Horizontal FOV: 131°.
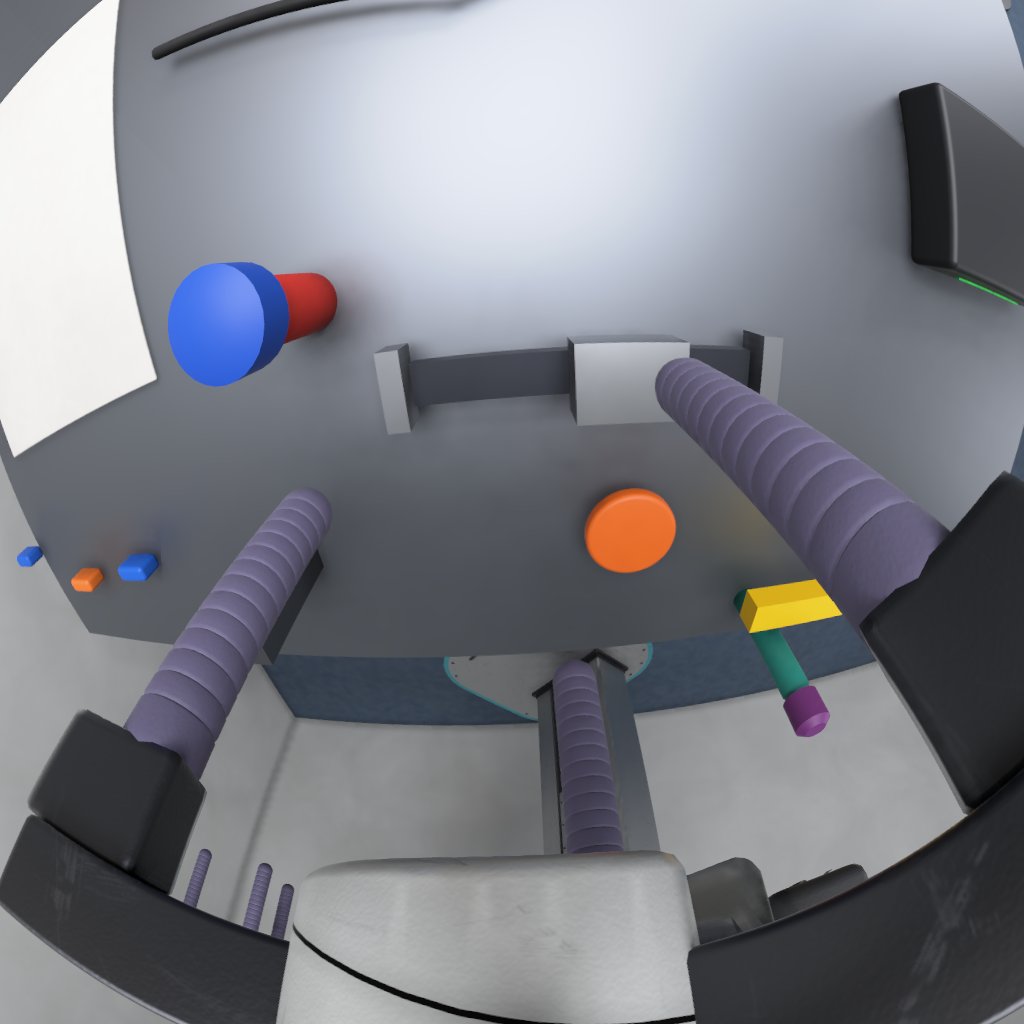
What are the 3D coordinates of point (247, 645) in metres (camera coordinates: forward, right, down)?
(0.078, -0.054, 0.027)

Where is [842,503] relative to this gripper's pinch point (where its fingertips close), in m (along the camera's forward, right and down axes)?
(-0.097, 0.037, -0.008)

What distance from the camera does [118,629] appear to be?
48.2 cm

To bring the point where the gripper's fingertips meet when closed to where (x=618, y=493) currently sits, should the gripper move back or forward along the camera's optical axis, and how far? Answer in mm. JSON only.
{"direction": "forward", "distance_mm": 201}

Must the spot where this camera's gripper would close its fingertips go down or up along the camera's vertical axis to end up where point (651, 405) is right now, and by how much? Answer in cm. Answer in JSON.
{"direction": "up", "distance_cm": 7.2}

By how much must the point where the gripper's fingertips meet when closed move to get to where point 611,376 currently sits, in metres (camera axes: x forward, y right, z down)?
(0.109, 0.056, -0.087)

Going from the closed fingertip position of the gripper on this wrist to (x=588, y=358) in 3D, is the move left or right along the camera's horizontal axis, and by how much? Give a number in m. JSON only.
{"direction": "right", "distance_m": 0.042}

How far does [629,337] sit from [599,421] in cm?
5.8

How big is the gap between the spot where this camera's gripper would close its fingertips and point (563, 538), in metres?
0.256

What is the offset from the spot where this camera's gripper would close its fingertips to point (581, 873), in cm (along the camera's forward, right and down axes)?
(-11.0, 0.4, 2.5)

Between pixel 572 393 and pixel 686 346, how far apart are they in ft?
0.254

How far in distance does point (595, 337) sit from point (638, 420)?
58 millimetres

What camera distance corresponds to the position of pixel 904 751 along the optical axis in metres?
1.231

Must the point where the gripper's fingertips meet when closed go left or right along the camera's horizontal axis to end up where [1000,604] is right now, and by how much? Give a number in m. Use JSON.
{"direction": "right", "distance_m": 0.040}

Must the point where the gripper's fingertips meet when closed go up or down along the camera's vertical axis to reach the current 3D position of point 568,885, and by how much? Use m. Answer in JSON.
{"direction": "down", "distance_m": 0.025}

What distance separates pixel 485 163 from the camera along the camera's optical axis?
0.243 m

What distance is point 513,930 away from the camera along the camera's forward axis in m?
0.026

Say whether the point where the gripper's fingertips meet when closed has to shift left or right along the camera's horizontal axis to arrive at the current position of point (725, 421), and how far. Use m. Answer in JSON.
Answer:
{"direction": "right", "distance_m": 0.036}

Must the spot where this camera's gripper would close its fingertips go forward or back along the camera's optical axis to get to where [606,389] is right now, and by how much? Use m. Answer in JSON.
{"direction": "forward", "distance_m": 0.113}

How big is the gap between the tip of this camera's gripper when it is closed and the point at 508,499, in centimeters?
23.3
